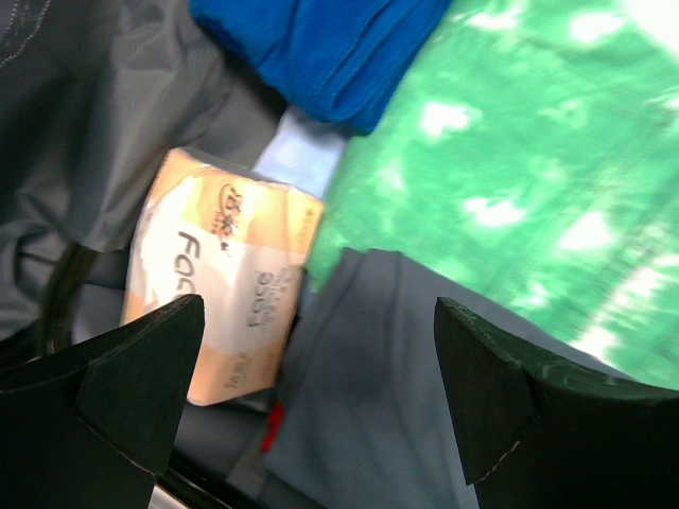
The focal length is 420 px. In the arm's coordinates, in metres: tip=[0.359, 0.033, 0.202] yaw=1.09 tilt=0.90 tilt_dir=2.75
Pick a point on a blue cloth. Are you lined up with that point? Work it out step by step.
Blue cloth: at (337, 57)
Spot straight below the gripper: (340, 289)
Error right in the picture ≈ 0.001 m
Error up in the picture ≈ 0.122 m
Picture right, in the arm's axes = (cos(yaw), sin(yaw)) = (cos(1.09), sin(1.09)) = (0.462, 0.887)
Picture up, in the arm's axes = (-sin(yaw), cos(yaw)) = (-0.887, 0.462)
Move = error right * picture right + error up * picture up = 0.001 * (0.462, 0.887) + 0.122 * (-0.887, 0.462) = (-0.108, 0.057) m
New position = tip + move = (0.359, 0.033) + (-0.108, 0.057) = (0.251, 0.090) m
Length of the move = sqrt((-0.108)^2 + 0.057^2) = 0.122 m
Lined up (within 0.02 m)? 0.122 >= 0.02, so no
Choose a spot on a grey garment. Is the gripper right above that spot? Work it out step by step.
Grey garment: at (366, 437)
Spot straight below the gripper: (340, 289)
Error right in the picture ≈ 0.014 m
Error up in the picture ≈ -0.090 m
Picture right, in the arm's axes = (cos(yaw), sin(yaw)) = (cos(1.09), sin(1.09)) = (0.462, 0.887)
Picture up, in the arm's axes = (-sin(yaw), cos(yaw)) = (-0.887, 0.462)
Move = error right * picture right + error up * picture up = 0.014 * (0.462, 0.887) + (-0.090) * (-0.887, 0.462) = (0.086, -0.029) m
New position = tip + move = (0.359, 0.033) + (0.086, -0.029) = (0.445, 0.004) m
Length of the move = sqrt(0.086^2 + (-0.029)^2) = 0.091 m
Lined up (within 0.02 m)? 0.091 >= 0.02, so no
